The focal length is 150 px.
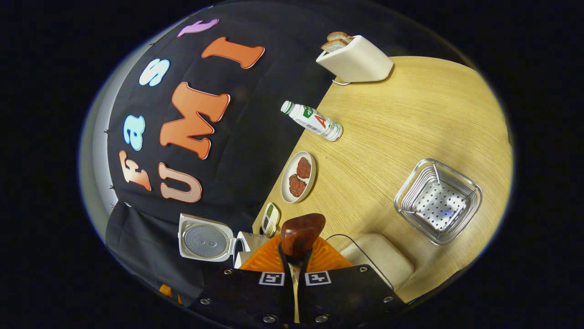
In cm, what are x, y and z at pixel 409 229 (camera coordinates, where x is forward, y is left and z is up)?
(16.5, -19.4, -11.8)

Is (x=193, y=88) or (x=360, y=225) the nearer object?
(x=360, y=225)

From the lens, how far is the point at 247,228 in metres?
1.013

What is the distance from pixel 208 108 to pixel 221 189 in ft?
1.692

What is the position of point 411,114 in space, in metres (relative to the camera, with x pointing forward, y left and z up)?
(0.216, -0.250, 0.128)

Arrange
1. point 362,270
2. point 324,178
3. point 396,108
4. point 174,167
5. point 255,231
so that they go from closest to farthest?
point 362,270, point 396,108, point 324,178, point 174,167, point 255,231

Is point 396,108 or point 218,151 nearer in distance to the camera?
point 396,108

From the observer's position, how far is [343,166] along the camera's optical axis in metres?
0.372

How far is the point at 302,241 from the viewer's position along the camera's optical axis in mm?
91

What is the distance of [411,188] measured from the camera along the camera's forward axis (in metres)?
0.190

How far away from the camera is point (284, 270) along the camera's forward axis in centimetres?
7.2

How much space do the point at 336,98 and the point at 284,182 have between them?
43.7cm

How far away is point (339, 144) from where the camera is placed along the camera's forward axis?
0.415 metres

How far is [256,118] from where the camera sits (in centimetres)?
63.0

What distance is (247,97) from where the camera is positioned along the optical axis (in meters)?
0.562

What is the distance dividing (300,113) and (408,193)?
32.1 cm

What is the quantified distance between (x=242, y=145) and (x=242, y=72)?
1.319 ft
